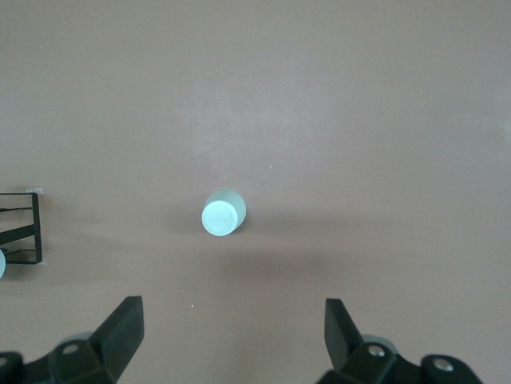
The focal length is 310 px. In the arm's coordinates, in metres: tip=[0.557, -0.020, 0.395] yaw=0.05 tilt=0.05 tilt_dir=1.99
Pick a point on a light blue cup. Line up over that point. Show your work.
Light blue cup: at (224, 212)
Spot straight below the gripper: (253, 210)
Offset right in the image ≈ -0.042 m
Offset up in the image ≈ 0.009 m
Image right, in the arm's axes = (cos(yaw), sin(yaw)) = (cos(0.05), sin(0.05)) = (0.999, 0.050)
Image up, in the arm's axes = (-sin(yaw), cos(yaw)) = (-0.050, 0.999)
Move = offset right * image right + offset up * image up = -0.042 * (0.999, 0.050) + 0.009 * (-0.050, 0.999) = (-0.042, 0.007) m
New position = tip + move = (0.557, -0.020) + (-0.042, 0.007) = (0.515, -0.013) m
Distance to move = sqrt((-0.042)^2 + 0.007^2) = 0.043 m
Lined up already (within 0.02 m)? 0.043 >= 0.02, so no
